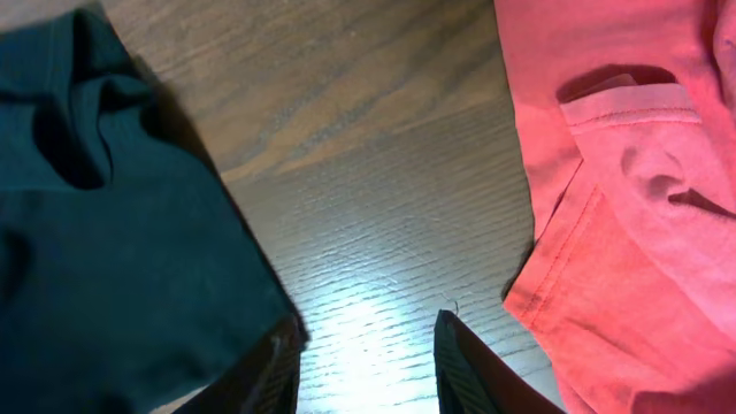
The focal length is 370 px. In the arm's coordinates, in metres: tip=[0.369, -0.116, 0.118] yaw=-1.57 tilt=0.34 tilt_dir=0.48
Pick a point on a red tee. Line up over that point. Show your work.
Red tee: pixel (622, 173)
Going straight down, the gripper lands at: (400, 238)
Offset right in the image ≈ 0.108 m
Offset up in the image ≈ 0.040 m
Image right, in the arm's axes = (cos(yaw), sin(yaw)) = (cos(-1.57), sin(-1.57)) = (0.001, -1.000)
Image up, in the arm's axes = (-sin(yaw), cos(yaw)) = (1.000, 0.001)
Move = offset right × image right + offset up × image up = 0.108 × (0.001, -1.000) + 0.040 × (1.000, 0.001) = (0.040, -0.108) m
New position = tip + move = (0.369, -0.116) + (0.040, -0.108) = (0.409, -0.224) m
Length of the move = √(0.040² + (-0.108)²) = 0.115 m
Lined up to begin with (within 0.02 m)? 0.115 ≥ 0.02, so no
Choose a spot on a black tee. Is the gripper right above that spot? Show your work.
Black tee: pixel (104, 230)
Going straight down, the gripper lands at: (400, 238)
Offset right in the image ≈ -0.206 m
Offset up in the image ≈ -0.004 m
Image right, in the arm's axes = (cos(yaw), sin(yaw)) = (cos(-1.57), sin(-1.57)) = (0.001, -1.000)
Image up, in the arm's axes = (-sin(yaw), cos(yaw)) = (1.000, 0.001)
Move = offset right × image right + offset up × image up = -0.206 × (0.001, -1.000) + (-0.004) × (1.000, 0.001) = (-0.004, 0.206) m
New position = tip + move = (0.369, -0.116) + (-0.004, 0.206) = (0.365, 0.090) m
Length of the move = √((-0.004)² + 0.206²) = 0.206 m
Lined up (within 0.02 m)? 0.206 ≥ 0.02, so no
